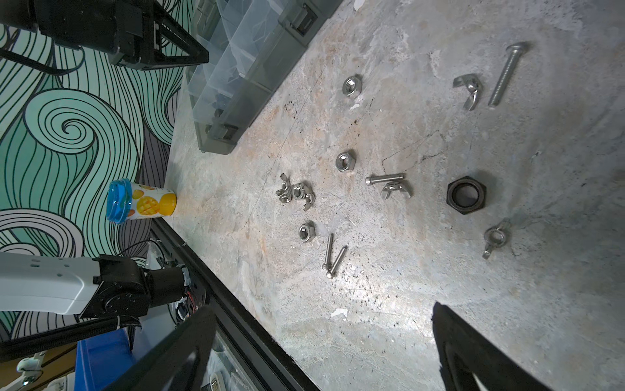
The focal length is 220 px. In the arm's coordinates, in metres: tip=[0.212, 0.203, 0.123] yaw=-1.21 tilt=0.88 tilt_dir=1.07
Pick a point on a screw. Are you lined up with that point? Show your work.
Screw: at (519, 48)
Spot straight below the gripper: (406, 276)
Error right in the picture: about 0.089 m
Error up in the picture: about 0.153 m
Picture right, in the arm's axes = (cos(yaw), sin(yaw)) = (cos(-1.21), sin(-1.21)) = (0.353, -0.936)
Picture up, in the arm's axes = (-sin(yaw), cos(yaw)) = (0.936, 0.353)
Move = error right * picture right + error up * picture up = 0.089 * (0.353, -0.936) + 0.153 * (0.936, 0.353) = (0.175, -0.029) m
Target = tip + move = (0.212, 0.203) + (0.175, -0.029) = (0.387, 0.174) m
Length of the move = sqrt(0.175^2 + (-0.029)^2) = 0.177 m
Lined up (within 0.02 m)? 0.177 >= 0.02, so no
